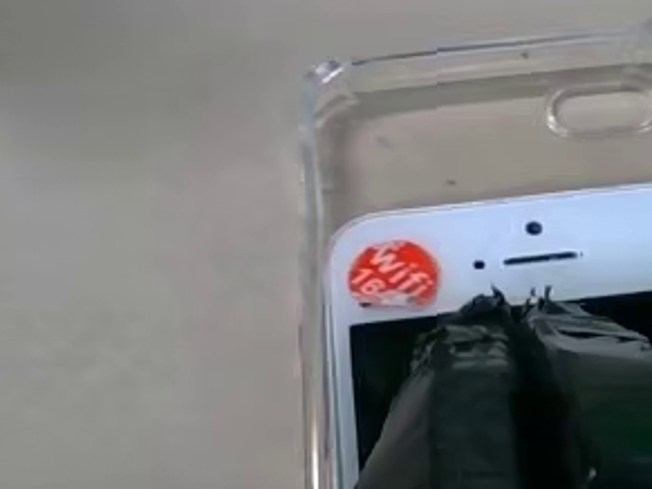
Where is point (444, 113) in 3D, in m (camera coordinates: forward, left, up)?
(0.124, -0.017, 0.018)

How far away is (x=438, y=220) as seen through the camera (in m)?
0.11

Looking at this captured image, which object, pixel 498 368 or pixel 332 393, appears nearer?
pixel 498 368

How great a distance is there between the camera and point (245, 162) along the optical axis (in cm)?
12.2

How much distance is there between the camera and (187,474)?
0.342 feet

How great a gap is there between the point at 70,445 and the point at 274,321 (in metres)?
0.03

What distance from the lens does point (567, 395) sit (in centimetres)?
6.8

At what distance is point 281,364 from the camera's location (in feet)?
0.36

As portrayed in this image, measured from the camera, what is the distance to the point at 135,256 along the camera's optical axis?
0.12 meters

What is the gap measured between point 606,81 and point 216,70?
5.5cm

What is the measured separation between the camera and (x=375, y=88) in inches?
4.97

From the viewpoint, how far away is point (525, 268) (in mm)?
109

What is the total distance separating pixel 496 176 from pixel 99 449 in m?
0.06

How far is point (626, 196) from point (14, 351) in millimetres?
80

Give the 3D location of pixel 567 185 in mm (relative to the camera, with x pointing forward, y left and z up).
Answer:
(117, -33, 8)

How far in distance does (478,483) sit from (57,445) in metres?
0.06

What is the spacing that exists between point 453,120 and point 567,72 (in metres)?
0.02

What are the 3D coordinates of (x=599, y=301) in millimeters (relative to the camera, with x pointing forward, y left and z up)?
(107, -34, -7)

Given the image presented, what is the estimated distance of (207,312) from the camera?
113 mm

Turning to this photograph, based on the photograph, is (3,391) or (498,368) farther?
(3,391)

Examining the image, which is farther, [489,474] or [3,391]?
[3,391]
